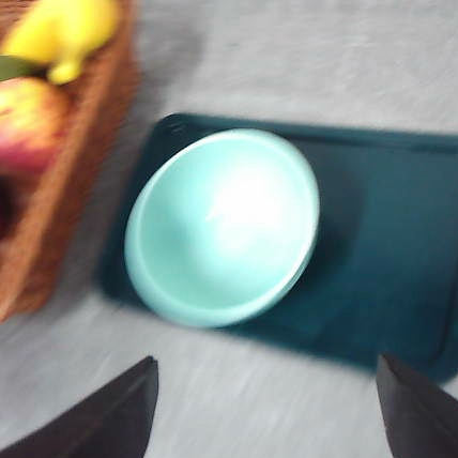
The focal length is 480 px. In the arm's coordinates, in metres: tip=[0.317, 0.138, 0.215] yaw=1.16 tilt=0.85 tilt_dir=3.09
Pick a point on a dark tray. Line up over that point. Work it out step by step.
Dark tray: at (388, 284)
Where the gripper would land: (380, 425)
Error right in the picture ≈ 0.014 m
Error up in the picture ≈ 0.083 m
Picture right, in the arm's axes = (cos(yaw), sin(yaw)) = (cos(1.16), sin(1.16)) = (0.399, 0.917)
Picture up, in the arm's axes = (-sin(yaw), cos(yaw)) = (-0.917, 0.399)
Move = error right × picture right + error up × picture up = 0.014 × (0.399, 0.917) + 0.083 × (-0.917, 0.399) = (-0.071, 0.046) m
Goal = tip + move = (0.317, 0.138) + (-0.071, 0.046) = (0.246, 0.184) m
Length of the move = √((-0.071)² + 0.046²) = 0.085 m
Already lined up (within 0.02 m)? 0.085 ≥ 0.02, so no
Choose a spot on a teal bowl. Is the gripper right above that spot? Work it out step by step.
Teal bowl: at (225, 218)
Where the gripper would land: (380, 425)
Error right in the picture ≈ -0.095 m
Error up in the picture ≈ 0.140 m
Picture right, in the arm's axes = (cos(yaw), sin(yaw)) = (cos(1.16), sin(1.16)) = (0.399, 0.917)
Picture up, in the arm's axes = (-sin(yaw), cos(yaw)) = (-0.917, 0.399)
Move = error right × picture right + error up × picture up = -0.095 × (0.399, 0.917) + 0.140 × (-0.917, 0.399) = (-0.166, -0.031) m
Goal = tip + move = (0.317, 0.138) + (-0.166, -0.031) = (0.151, 0.107) m
Length of the move = √((-0.166)² + (-0.031)²) = 0.169 m
Lined up (within 0.02 m)? 0.169 ≥ 0.02, so no
